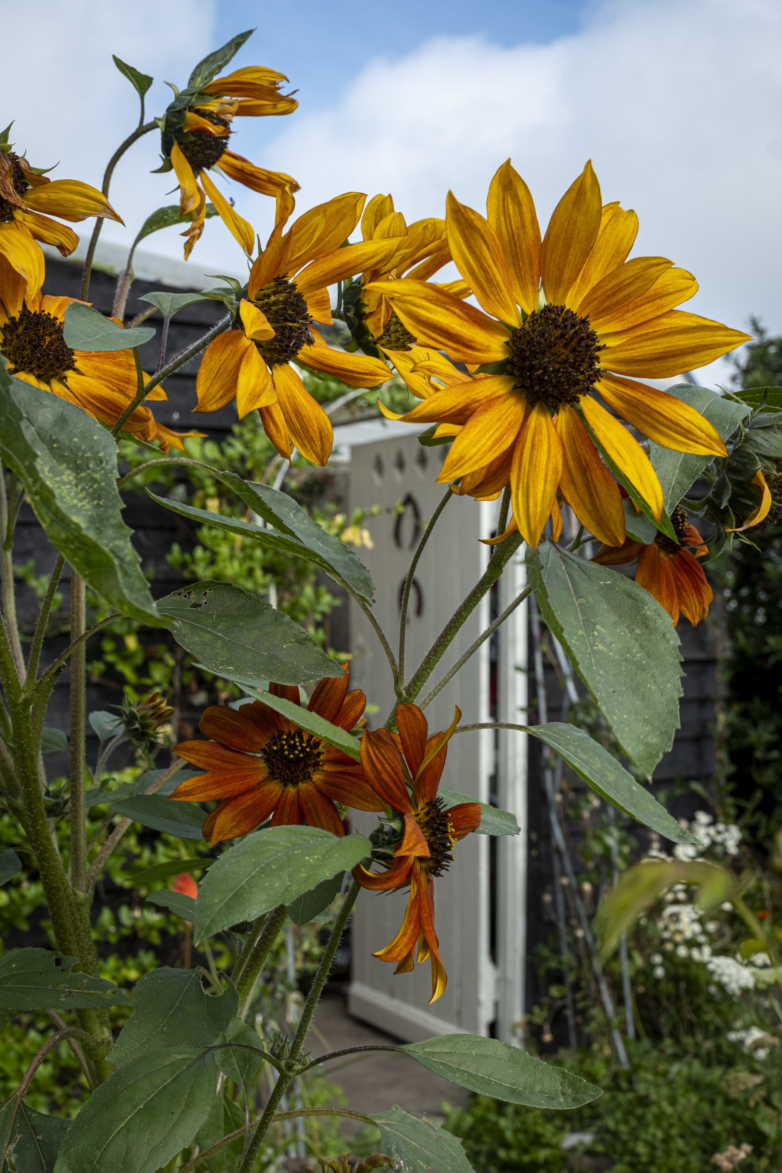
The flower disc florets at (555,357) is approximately 1.5 inches in width.
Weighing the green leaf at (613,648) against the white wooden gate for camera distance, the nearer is the green leaf.
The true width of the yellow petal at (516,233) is 0.7 inches.
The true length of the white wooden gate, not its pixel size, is 60.0 inches.
